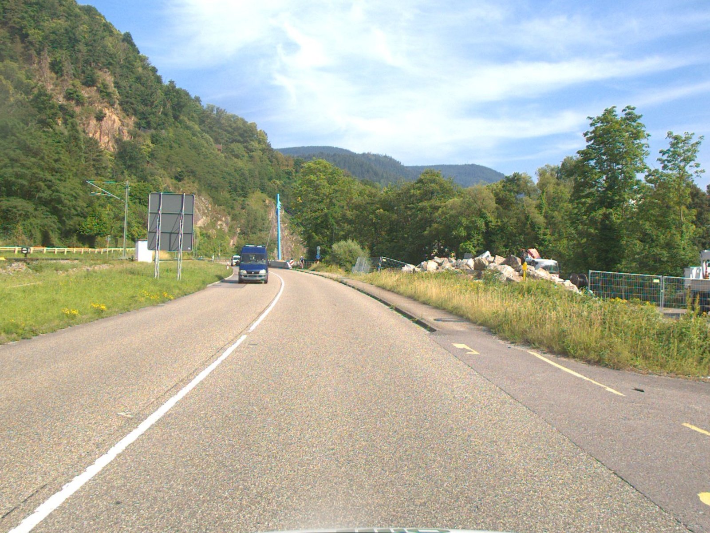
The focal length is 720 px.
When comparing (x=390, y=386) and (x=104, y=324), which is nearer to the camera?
(x=390, y=386)

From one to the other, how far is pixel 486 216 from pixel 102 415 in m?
68.5

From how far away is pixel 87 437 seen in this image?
20.8 feet

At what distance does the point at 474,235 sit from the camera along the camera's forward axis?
241ft

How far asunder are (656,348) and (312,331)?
290 inches

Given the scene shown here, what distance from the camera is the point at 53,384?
912cm

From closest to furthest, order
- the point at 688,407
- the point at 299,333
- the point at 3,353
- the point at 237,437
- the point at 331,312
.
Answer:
the point at 237,437 < the point at 688,407 < the point at 3,353 < the point at 299,333 < the point at 331,312

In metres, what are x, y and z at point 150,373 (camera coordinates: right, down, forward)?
(-2.87, 1.43, 10.05)

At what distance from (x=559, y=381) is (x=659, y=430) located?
9.82 feet

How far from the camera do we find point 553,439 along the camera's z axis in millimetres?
6424

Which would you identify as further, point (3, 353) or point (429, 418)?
point (3, 353)

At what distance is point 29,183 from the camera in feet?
256

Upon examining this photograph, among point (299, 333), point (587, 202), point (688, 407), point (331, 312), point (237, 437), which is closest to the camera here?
point (237, 437)

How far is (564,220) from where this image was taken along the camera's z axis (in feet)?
235

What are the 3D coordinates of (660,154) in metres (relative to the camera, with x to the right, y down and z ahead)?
(21.74, -7.61, 50.97)

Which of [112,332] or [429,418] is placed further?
[112,332]

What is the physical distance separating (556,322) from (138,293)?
57.2 ft

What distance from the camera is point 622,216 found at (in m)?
56.0

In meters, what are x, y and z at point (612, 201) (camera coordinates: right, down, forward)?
(20.84, -4.97, 58.04)

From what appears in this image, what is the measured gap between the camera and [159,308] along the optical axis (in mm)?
23896

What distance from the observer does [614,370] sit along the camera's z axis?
1169cm

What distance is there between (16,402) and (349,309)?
54.2ft

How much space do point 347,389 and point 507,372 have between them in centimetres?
287
